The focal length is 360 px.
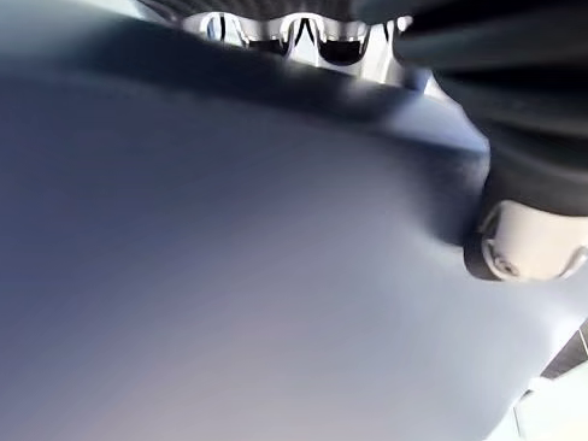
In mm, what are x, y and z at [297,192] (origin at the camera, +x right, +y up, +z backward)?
(1, 7, -86)

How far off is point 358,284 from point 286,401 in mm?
51

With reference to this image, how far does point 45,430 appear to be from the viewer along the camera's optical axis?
11.4 cm

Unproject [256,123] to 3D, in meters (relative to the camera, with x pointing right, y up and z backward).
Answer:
(-0.007, 0.019, -0.072)

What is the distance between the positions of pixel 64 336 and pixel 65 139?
0.175ft

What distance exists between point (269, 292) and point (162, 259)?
2.9 centimetres

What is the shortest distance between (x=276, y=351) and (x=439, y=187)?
0.069 metres

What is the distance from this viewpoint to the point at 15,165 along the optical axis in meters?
0.073

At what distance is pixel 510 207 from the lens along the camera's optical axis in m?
0.084

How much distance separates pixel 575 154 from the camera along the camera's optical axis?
0.065 m

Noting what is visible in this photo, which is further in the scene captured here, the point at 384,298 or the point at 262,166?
the point at 384,298

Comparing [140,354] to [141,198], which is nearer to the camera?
[141,198]

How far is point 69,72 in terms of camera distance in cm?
6.6

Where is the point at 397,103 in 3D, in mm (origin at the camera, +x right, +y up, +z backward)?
(27, 31, -94)

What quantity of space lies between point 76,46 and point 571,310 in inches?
6.19

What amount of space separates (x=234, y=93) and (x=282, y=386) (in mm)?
95

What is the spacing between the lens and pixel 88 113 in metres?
0.069

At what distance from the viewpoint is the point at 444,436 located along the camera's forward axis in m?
0.151

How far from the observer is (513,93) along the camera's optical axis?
0.063 m

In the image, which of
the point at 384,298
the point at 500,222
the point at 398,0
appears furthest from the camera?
the point at 384,298

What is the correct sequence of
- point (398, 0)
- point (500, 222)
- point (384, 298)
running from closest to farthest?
point (398, 0)
point (500, 222)
point (384, 298)

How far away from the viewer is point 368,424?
133 millimetres
